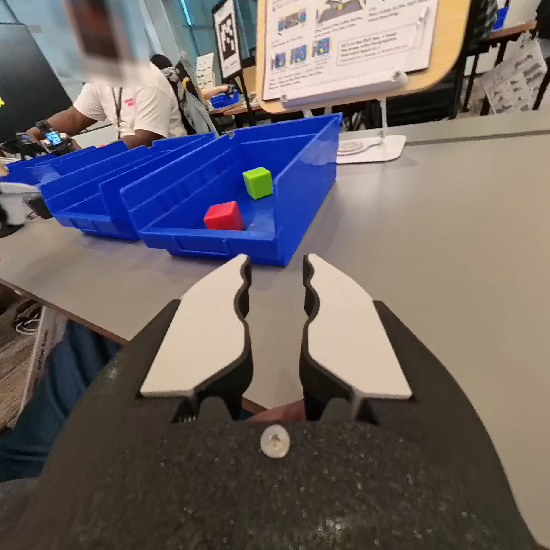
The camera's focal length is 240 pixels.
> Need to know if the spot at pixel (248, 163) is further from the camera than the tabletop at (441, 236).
Yes.
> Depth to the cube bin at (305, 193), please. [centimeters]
I'd say 29.1 cm.
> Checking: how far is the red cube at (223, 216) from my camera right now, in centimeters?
I'd say 31.9 cm.
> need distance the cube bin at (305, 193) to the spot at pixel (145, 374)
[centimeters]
Looks like 26.7 cm.
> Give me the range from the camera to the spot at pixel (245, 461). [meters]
The spot at pixel (245, 461) sits about 0.046 m away.
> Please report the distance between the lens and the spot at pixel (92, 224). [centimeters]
Estimated at 41.1 cm.
